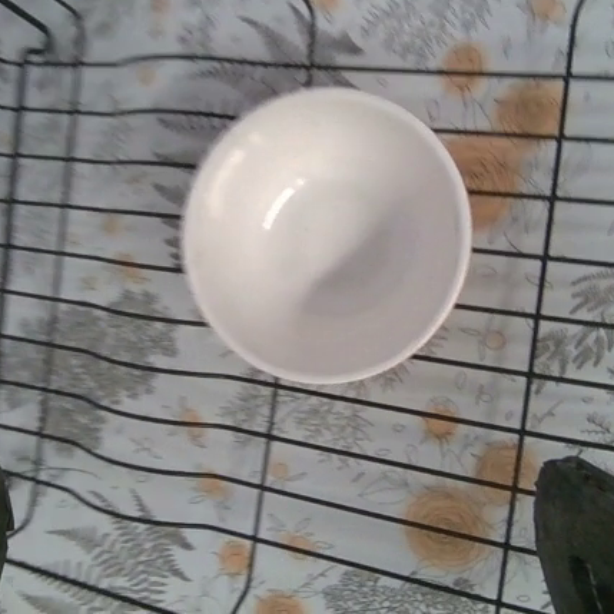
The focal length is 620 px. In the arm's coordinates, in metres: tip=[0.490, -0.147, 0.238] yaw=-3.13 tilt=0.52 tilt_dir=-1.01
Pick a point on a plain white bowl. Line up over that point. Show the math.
Plain white bowl: pixel (327, 223)
Going straight down, the gripper lands at: (384, 355)
Offset right in the image ≈ -0.033 m
Offset up in the image ≈ 0.057 m
Image right, in the arm's axes = (cos(yaw), sin(yaw)) = (cos(-3.13), sin(-3.13)) = (-1.000, -0.012)
Image up, in the arm's axes = (-sin(yaw), cos(yaw)) = (0.012, -1.000)
Move = offset right × image right + offset up × image up = -0.033 × (-1.000, -0.012) + 0.057 × (0.012, -1.000) = (0.034, -0.057) m
Target = tip + move = (0.490, -0.147) + (0.034, -0.057) = (0.524, -0.204) m
Length of the move = √(0.034² + (-0.057)²) = 0.066 m
Lined up before moving (within 0.02 m)? 0.066 ≥ 0.02, so no
